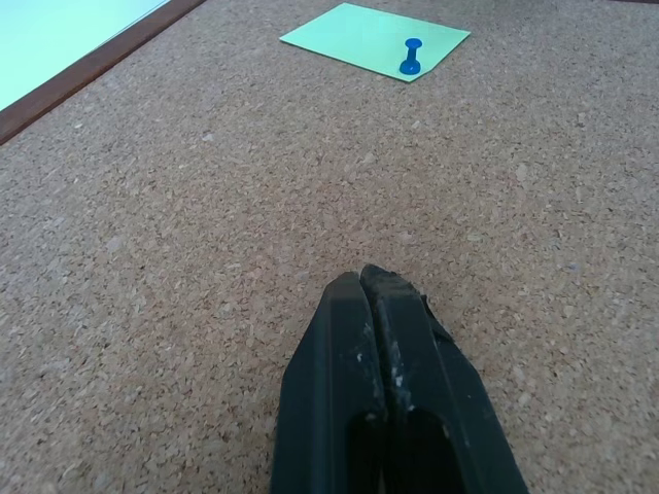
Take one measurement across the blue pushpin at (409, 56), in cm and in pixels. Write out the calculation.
Real size ≈ 1.4 cm
Edges: (409, 74), (411, 38)
Size in pixels = √((411 - 409)² + (74 - 38)²) = 36 px
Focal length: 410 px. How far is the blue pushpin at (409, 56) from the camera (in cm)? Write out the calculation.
Distance = focal length · real size / size in pixels = 410 · 1.4 / 36 = 15.9 cm
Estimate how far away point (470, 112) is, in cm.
15.2
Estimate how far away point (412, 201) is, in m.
0.126
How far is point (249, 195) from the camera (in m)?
0.132
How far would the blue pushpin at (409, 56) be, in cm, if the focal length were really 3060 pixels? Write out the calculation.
Distance = focal length · real size / size in pixels = 3060 · 1.4 / 36 = 119.0 cm
